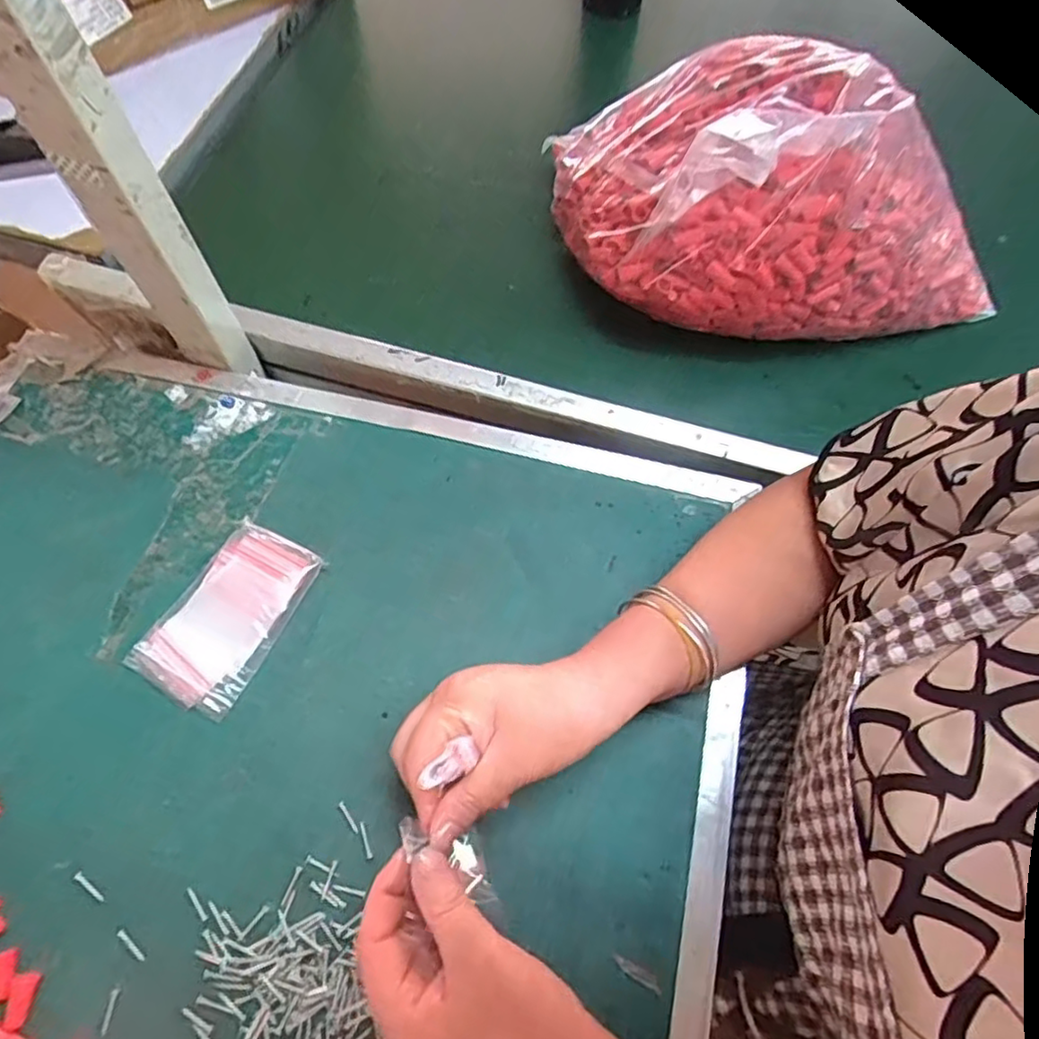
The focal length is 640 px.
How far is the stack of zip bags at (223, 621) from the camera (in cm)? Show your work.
Opposite edges: (278, 534), (169, 696)
Actual span ≈ 12.7 cm
Span in pixels = sqrt((278 - 169)^2 + (696 - 534)^2) = 195 px
Depth = focal length * actual span / span in pixels = 640 * 12.7 / 195 = 41.7 cm
